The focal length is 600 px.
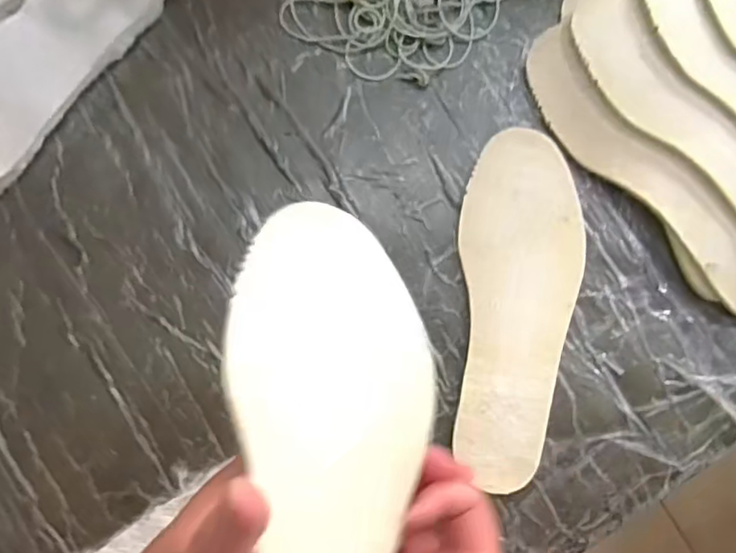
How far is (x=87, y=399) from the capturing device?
431 mm

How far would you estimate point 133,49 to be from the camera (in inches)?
19.27

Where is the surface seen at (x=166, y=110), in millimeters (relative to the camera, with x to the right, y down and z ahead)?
(-140, -113, 479)

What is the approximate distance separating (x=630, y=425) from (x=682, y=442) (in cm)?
4.0

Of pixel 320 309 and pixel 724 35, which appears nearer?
pixel 320 309

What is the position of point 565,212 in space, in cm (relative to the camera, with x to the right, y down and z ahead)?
(14.6, -4.4, 43.7)

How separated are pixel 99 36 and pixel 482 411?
0.376 m

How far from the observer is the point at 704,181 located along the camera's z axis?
1.358 feet

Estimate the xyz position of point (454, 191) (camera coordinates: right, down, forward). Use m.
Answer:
(0.067, -0.059, 0.454)

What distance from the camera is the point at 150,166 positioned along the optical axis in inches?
18.56

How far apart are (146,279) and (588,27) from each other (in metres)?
0.363

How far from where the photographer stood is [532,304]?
421 mm

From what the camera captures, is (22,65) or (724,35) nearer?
(724,35)

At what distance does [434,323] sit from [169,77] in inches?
10.30

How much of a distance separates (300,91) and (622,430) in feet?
1.118

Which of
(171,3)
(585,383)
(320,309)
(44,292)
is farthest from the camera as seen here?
(171,3)

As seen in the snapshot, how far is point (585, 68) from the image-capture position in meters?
0.447

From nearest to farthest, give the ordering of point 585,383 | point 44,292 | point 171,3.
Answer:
point 585,383
point 44,292
point 171,3

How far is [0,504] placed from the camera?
0.417 meters

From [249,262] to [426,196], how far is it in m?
0.197

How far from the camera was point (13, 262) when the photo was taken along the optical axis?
459mm

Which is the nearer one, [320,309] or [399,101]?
[320,309]

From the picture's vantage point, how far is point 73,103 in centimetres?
48.0
